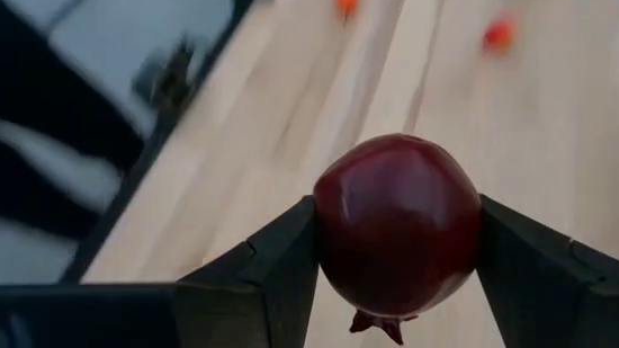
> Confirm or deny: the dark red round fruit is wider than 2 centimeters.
yep
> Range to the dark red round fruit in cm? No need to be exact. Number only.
8
